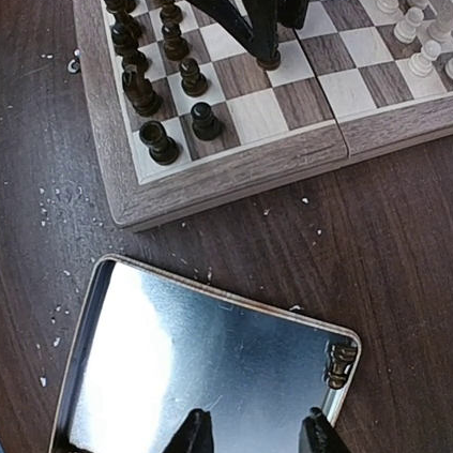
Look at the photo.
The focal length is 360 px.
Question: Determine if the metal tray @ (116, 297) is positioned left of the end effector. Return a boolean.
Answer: true

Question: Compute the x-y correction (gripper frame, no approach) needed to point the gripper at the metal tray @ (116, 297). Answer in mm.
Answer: Shift 85 millimetres to the left and 38 millimetres down.

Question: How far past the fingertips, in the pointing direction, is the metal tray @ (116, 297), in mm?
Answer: I'd say 118 millimetres.

